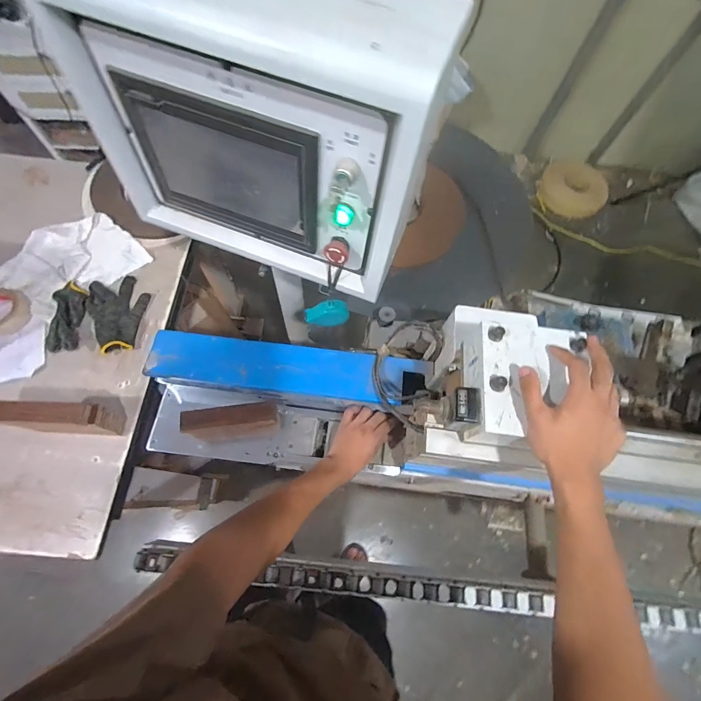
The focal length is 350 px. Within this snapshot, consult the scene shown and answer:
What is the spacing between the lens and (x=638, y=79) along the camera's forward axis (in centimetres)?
189.8

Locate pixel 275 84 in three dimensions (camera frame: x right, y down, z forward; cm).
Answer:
(-8.0, -28.4, 37.7)

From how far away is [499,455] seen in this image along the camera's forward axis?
51.8 centimetres

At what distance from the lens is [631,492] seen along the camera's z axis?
1033 mm

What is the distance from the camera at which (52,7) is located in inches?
14.30

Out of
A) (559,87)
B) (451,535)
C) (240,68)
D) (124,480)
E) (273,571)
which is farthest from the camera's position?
(559,87)

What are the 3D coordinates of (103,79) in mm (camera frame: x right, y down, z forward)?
(-305, -335, 437)

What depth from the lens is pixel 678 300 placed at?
1.98 meters

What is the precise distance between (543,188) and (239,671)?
2741 millimetres

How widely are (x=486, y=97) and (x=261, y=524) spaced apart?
2.57 m

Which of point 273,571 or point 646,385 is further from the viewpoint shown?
point 646,385

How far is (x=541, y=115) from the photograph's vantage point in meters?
2.10

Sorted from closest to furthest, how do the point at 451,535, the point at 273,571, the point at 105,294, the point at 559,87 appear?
the point at 273,571
the point at 105,294
the point at 451,535
the point at 559,87

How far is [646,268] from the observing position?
196.3cm

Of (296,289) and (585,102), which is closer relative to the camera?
(296,289)

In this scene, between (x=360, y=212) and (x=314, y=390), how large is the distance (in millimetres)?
387

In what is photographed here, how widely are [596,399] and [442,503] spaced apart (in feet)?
4.33

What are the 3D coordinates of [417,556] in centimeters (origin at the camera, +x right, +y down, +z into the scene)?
(29.0, 88.8, 152.4)

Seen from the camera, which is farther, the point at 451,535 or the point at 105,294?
the point at 451,535

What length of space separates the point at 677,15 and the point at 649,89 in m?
0.36

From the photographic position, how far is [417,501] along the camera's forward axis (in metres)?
1.56

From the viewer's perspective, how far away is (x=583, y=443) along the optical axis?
15.46 inches

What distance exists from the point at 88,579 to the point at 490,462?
2.34 metres
